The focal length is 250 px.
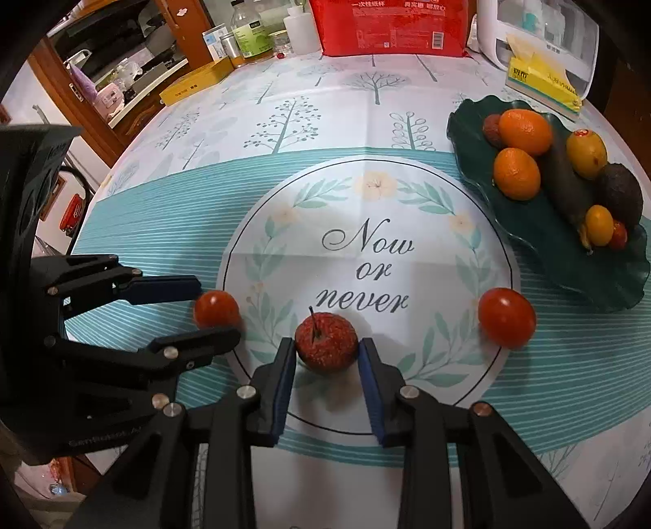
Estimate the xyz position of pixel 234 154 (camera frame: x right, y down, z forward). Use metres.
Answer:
(-0.097, -0.133, 0.226)

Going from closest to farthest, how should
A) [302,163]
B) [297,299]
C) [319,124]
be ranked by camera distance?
1. [297,299]
2. [302,163]
3. [319,124]

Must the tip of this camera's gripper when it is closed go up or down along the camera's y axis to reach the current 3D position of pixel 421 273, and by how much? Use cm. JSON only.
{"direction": "up", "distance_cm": 4.0}

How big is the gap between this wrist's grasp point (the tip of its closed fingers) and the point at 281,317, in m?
0.035

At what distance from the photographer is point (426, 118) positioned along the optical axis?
0.198 m

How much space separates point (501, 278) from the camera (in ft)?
0.415

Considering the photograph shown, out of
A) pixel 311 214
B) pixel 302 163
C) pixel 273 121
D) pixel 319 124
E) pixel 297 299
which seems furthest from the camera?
pixel 273 121

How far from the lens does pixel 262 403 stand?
0.073m

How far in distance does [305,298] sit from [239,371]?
0.200 ft

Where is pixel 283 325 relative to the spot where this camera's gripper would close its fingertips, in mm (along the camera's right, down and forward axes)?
(-26, -10, 13)

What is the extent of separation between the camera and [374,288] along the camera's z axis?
141 millimetres

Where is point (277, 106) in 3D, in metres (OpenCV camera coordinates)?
(-0.062, -0.223, 0.258)

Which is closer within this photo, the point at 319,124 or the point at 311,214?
the point at 311,214

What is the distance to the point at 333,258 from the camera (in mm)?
154

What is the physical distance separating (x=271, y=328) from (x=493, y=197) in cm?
16.2

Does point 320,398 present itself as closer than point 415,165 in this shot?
Yes

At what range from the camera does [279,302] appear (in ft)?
0.488

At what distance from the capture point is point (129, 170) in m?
0.301

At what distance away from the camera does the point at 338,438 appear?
112mm

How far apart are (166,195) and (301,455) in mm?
279

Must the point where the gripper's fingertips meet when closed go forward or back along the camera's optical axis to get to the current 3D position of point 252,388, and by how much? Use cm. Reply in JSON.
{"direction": "back", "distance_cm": 5.2}

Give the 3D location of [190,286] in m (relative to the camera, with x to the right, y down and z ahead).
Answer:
(-0.092, 0.005, 0.149)

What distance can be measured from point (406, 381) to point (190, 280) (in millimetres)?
146

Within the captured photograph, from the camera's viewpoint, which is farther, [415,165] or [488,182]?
[415,165]

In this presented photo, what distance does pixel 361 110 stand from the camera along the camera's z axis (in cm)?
21.9

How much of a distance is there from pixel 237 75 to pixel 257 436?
612 mm

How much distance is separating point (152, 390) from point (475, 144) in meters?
0.263
